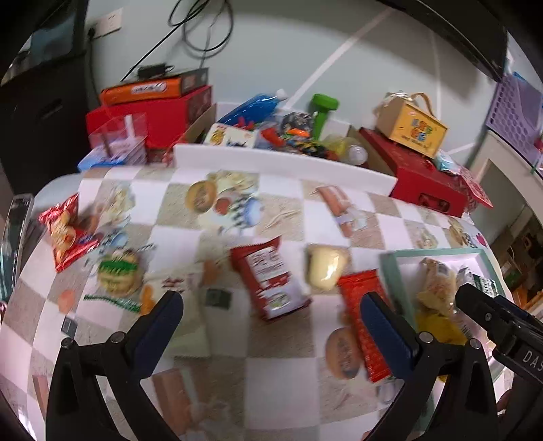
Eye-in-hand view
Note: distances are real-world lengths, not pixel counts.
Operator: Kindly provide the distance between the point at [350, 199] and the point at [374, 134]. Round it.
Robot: 36 cm
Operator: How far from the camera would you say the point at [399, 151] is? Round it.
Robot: 46 cm
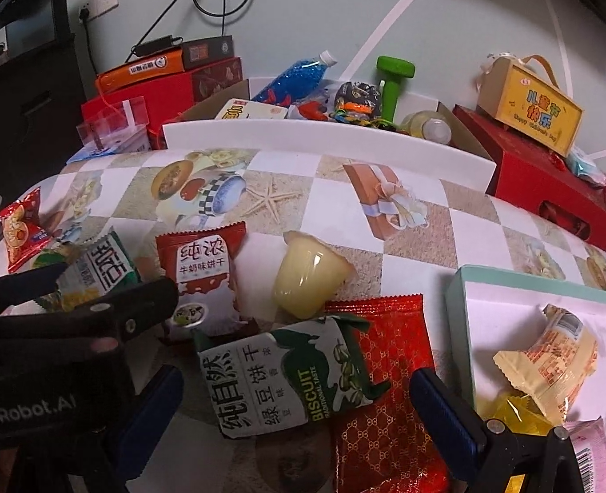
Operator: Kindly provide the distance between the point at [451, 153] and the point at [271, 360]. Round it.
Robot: 28 cm
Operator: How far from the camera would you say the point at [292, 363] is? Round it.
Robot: 10 cm
